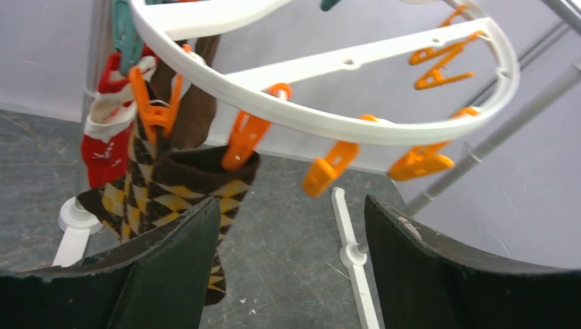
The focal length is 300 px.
### What's the distance from my viewpoint to the argyle sock near (199, 188)?
21.2 cm

### What's the distance from my viewpoint to point (50, 232)?
42.0 cm

### distance from camera to point (290, 279)?
56.7 cm

### What is the distance between the camera and point (40, 66)?
48.9 cm

### Say whether point (215, 133) sits closer to the lens than point (386, 182) does.
yep

